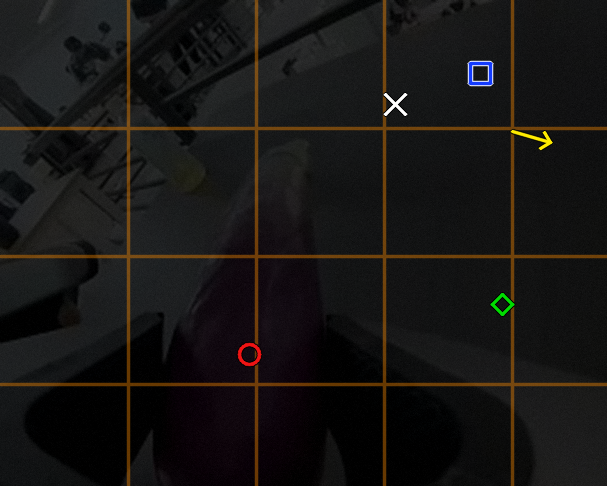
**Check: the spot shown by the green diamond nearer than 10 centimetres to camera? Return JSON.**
{"answer": false}

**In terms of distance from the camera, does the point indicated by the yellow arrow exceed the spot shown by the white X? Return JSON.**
{"answer": false}

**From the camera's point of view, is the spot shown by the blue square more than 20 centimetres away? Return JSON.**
{"answer": true}

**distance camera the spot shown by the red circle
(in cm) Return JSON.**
{"answer_cm": 10.1}

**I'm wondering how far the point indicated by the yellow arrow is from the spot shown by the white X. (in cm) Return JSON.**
{"answer_cm": 20.2}

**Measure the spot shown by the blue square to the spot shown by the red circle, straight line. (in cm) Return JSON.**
{"answer_cm": 40.3}

